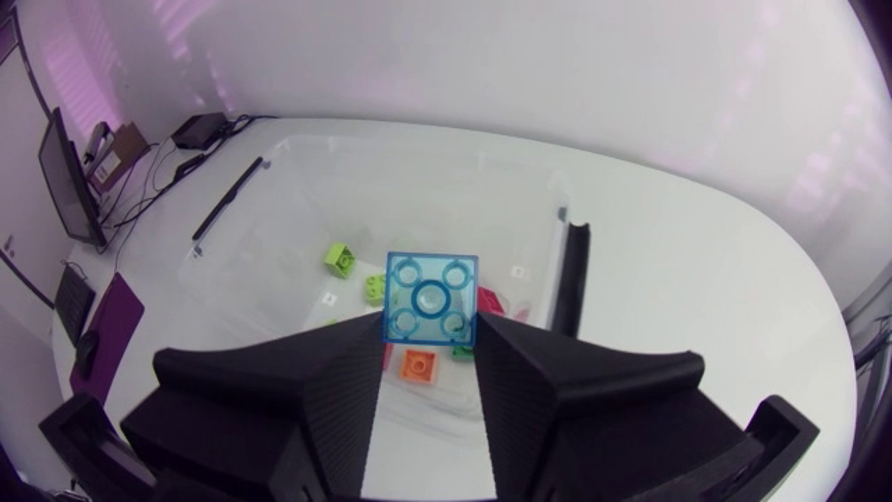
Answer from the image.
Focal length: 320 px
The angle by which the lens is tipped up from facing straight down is 35°.
